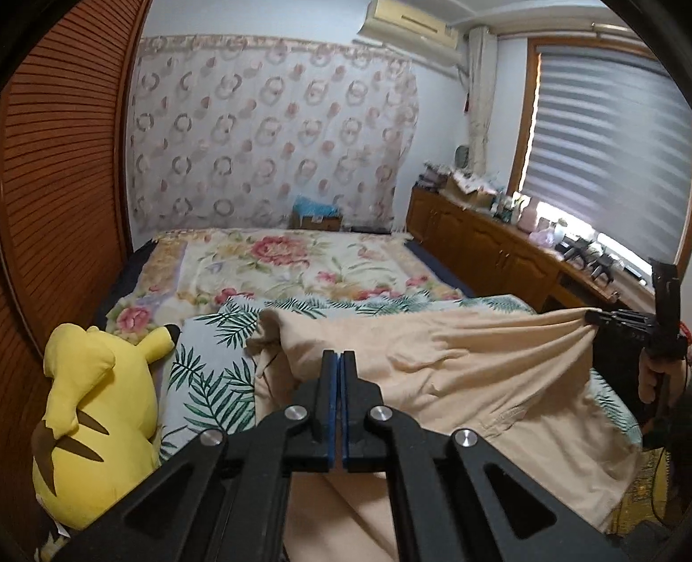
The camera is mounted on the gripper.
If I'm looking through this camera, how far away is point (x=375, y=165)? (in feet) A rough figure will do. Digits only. 7
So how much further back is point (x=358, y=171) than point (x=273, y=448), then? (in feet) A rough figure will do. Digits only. 7
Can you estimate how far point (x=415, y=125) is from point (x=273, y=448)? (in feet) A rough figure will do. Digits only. 8
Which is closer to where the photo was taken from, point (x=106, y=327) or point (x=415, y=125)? point (x=106, y=327)
